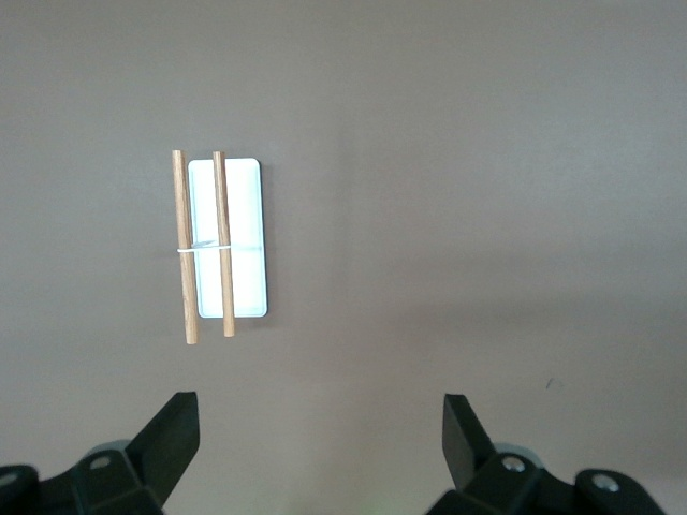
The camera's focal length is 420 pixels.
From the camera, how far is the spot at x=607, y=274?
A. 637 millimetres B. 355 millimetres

A.

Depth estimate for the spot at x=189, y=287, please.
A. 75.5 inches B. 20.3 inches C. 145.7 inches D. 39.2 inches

B.

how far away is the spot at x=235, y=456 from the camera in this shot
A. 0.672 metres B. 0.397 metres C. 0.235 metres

A.

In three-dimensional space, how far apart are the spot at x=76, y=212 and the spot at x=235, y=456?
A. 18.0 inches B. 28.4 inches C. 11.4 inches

A.

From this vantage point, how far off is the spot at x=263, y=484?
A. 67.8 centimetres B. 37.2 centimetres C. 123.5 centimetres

A.

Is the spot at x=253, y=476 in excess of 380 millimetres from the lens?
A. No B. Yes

B.

